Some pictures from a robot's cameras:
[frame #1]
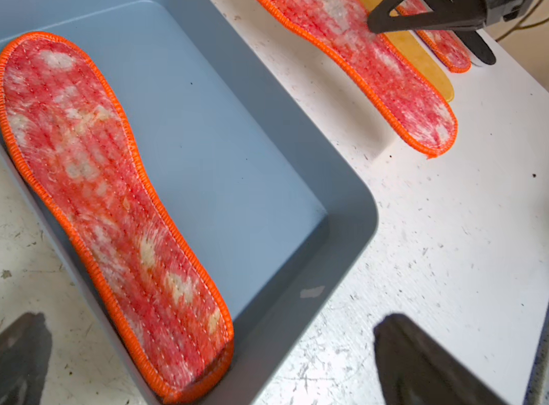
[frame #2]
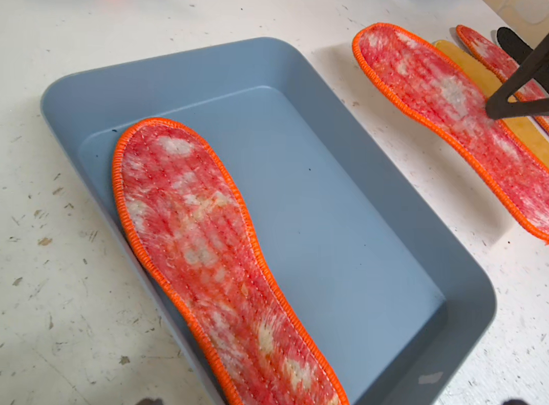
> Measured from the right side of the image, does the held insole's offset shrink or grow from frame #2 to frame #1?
Grow
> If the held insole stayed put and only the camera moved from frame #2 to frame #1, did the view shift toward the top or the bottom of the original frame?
The bottom
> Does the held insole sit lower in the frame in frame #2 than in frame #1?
Yes
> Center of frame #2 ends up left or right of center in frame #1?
Left
